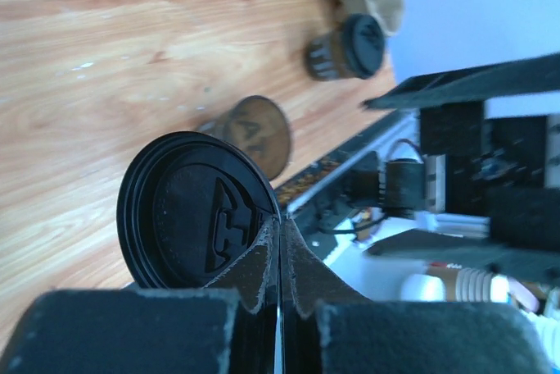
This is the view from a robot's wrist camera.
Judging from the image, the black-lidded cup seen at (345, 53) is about 115 mm long.
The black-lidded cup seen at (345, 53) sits 475 mm from the camera.
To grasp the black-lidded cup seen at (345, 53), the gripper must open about 76 mm.
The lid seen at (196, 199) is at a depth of 180 mm.
